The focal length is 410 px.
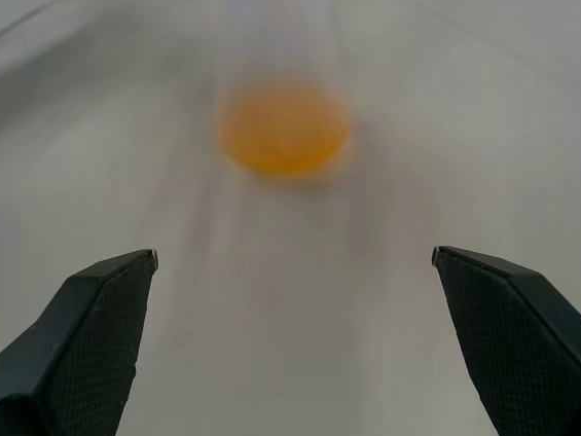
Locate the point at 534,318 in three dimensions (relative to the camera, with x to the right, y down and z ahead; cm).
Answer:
(4.0, 1.6, 6.6)

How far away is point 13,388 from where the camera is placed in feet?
0.17

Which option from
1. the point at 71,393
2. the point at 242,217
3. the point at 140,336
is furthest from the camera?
the point at 242,217

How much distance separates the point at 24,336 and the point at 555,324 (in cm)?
8.3

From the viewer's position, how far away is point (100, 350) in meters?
0.07

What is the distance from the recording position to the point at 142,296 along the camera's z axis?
0.296 feet

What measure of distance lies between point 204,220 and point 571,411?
7.98 inches

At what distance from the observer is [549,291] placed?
7.1 cm

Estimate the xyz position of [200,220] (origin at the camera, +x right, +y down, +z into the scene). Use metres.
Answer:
(-0.053, 0.001, 0.238)

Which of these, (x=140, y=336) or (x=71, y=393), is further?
(x=140, y=336)

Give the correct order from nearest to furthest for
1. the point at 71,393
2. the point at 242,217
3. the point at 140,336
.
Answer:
the point at 71,393
the point at 140,336
the point at 242,217

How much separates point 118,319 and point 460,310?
0.236 ft

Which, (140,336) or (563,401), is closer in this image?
(563,401)

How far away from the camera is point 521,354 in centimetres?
6.8

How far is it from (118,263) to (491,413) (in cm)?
7.9

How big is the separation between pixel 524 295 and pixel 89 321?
0.07 m

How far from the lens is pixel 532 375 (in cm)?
6.6

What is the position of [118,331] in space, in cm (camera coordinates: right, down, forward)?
(-3.2, 2.1, 7.5)

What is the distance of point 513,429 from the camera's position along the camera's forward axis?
70mm

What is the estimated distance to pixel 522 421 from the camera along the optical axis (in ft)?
0.22

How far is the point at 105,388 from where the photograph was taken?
0.07 metres

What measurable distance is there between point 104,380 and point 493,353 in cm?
7.0

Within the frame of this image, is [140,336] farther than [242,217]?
No
